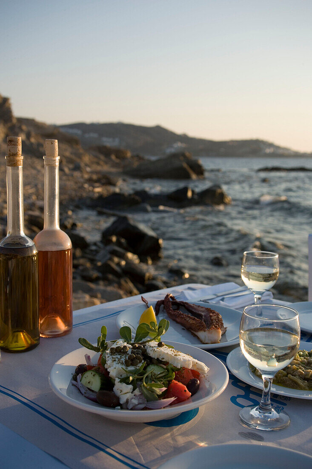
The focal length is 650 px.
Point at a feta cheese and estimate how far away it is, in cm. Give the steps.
Position in the image: (175, 357)
Edges: (145, 345), (208, 370)
Size in the image = sqrt((208 - 145)**2 + (370 - 345)**2) = 68 px
Real size ~ 8.5 cm
Depth = focal length * real size / size in the image = 650 * 8.5 / 68 = 81.2 cm
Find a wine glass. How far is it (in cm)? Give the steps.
Position in the image: (267, 356)
Edges: (264, 429), (271, 304)
Size in the image = sqrt((271 - 264)**2 + (429 - 304)**2) = 125 px
Real size ~ 14.9 cm
Depth = focal length * real size / size in the image = 650 * 14.9 / 125 = 77.5 cm
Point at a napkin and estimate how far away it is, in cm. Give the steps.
Position in the image: (227, 300)
Edges: (181, 294), (271, 298)
Size in the image = sqrt((271 - 181)**2 + (298 - 294)**2) = 90 px
Real size ~ 18.0 cm
Depth = focal length * real size / size in the image = 650 * 18.0 / 90 = 130.0 cm
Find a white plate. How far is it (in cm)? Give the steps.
Position in the image: (153, 415)
Edges: (51, 387), (226, 387)
Size in the image = 226 - 51 = 175 px
Real size ~ 21.6 cm
Depth = focal length * real size / size in the image = 650 * 21.6 / 175 = 80.2 cm
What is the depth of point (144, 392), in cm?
76.3
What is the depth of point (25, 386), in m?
0.881
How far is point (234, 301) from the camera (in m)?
1.255
